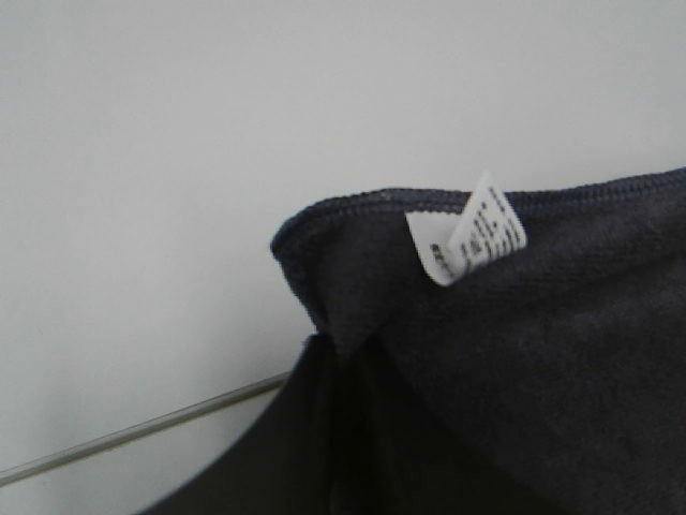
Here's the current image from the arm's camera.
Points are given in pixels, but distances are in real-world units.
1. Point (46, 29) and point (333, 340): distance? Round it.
The segment joining point (46, 29) and point (333, 340) has a length of 0.32 meters.
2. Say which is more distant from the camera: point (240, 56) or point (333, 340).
In this photo, of point (240, 56) and point (333, 340), the more distant one is point (240, 56).
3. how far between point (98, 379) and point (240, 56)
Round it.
The 3D distance between point (98, 379) and point (240, 56) comes to 0.20 meters.
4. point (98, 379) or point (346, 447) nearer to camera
Of point (346, 447) and point (98, 379), the one nearer the lens is point (346, 447).
